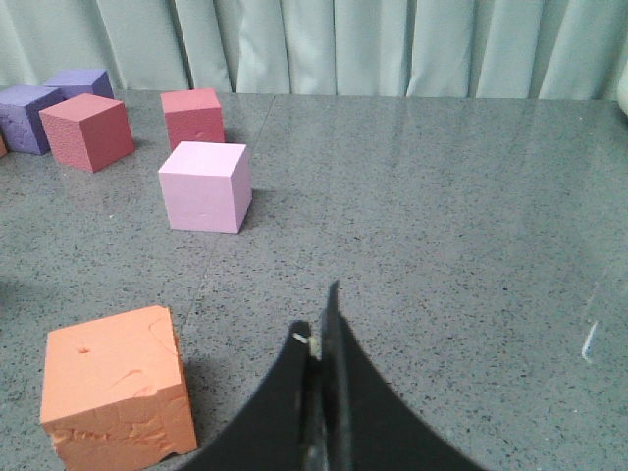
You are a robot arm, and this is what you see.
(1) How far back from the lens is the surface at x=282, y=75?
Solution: 28.1 inches
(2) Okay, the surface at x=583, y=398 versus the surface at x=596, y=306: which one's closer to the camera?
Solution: the surface at x=583, y=398
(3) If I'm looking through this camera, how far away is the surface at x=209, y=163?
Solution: 16.5 inches
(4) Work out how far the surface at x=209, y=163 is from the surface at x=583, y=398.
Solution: 12.7 inches
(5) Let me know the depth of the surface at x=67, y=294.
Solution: 14.6 inches
